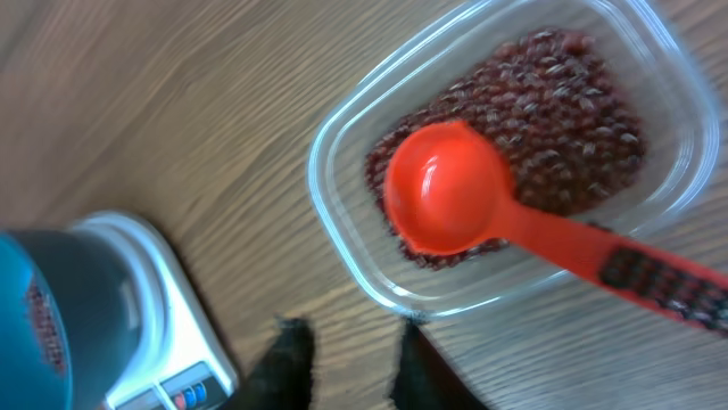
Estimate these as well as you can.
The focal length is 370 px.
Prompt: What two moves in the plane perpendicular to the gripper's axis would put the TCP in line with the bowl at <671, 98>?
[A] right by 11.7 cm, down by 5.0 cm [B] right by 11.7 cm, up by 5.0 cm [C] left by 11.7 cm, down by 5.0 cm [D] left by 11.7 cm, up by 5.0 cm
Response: B

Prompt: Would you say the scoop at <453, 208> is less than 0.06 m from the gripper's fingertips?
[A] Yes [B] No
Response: B

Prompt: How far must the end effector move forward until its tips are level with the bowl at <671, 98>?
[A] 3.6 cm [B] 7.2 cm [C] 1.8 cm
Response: B

